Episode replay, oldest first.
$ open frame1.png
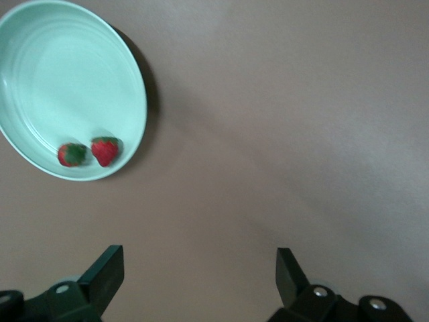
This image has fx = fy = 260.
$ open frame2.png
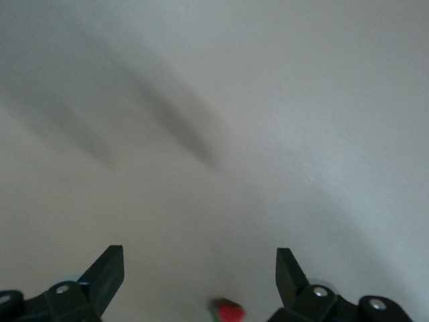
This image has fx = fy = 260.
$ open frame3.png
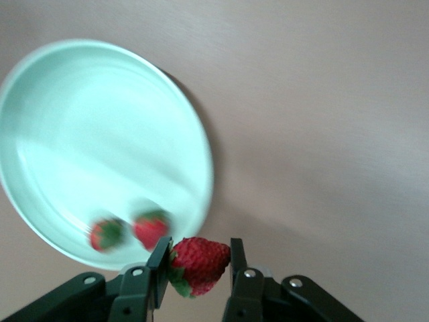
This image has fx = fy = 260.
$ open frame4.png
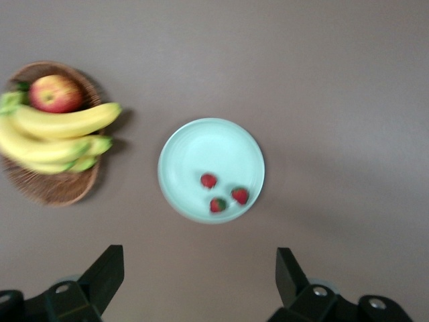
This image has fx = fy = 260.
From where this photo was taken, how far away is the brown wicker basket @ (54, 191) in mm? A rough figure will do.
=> 541
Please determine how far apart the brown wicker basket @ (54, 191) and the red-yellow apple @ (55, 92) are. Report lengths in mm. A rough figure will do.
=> 215
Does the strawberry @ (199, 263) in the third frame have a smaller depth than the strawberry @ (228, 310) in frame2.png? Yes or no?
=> yes
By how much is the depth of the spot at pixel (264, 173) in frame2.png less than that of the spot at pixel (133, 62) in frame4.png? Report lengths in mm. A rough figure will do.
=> 239
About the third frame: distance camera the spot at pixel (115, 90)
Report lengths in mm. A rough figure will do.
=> 224
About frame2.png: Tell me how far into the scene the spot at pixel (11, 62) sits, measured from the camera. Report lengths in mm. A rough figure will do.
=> 219
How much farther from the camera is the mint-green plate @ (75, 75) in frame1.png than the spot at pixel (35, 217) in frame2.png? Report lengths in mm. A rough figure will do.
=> 44
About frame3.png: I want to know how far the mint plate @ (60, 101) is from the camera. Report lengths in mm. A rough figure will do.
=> 233
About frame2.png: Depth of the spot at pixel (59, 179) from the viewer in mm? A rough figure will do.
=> 250
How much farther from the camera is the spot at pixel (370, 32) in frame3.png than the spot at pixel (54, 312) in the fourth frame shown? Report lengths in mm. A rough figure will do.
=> 97
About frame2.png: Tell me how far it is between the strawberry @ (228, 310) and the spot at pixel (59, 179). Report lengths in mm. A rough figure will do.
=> 225
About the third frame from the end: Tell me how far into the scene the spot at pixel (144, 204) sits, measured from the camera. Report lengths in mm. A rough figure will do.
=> 259
